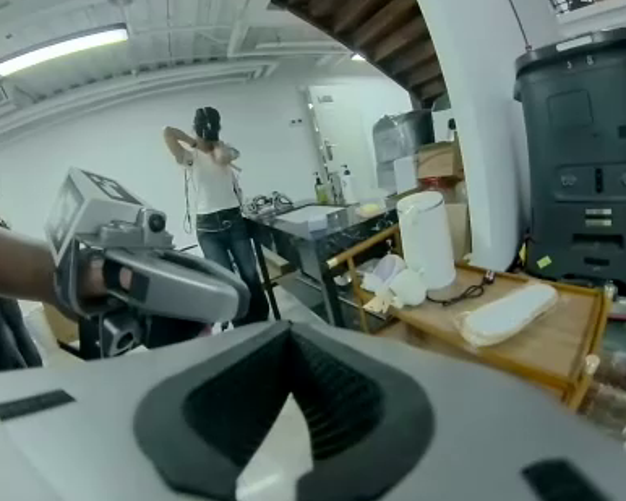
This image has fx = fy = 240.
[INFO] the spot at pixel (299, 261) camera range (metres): 0.95
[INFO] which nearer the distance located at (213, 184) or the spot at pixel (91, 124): distance located at (213, 184)
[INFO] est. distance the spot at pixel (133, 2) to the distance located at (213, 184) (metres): 1.82
